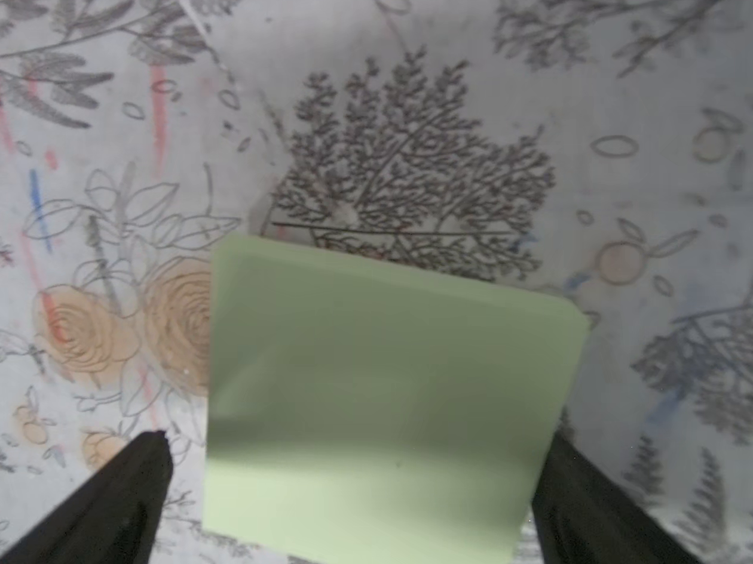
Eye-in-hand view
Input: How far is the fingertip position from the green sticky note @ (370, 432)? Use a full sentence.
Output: The green sticky note @ (370, 432) is located 0.4 in from the end effector's fingertips.
